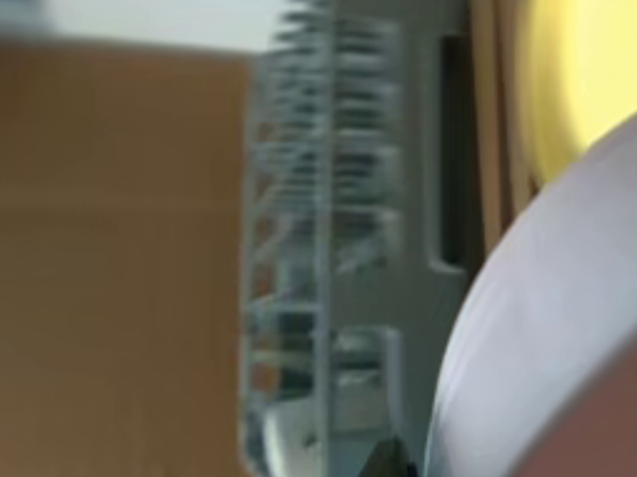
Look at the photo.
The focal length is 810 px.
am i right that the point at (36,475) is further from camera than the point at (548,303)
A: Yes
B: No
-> A
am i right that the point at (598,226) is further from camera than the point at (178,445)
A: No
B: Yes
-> A
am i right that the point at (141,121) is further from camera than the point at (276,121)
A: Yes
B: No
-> A
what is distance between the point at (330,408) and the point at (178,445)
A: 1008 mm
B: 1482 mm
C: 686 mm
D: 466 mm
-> C
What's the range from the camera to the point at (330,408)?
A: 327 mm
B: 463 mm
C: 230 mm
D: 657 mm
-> B
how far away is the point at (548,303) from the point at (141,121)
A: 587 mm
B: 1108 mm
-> B
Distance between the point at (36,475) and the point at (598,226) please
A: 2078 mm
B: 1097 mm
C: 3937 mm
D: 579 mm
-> B
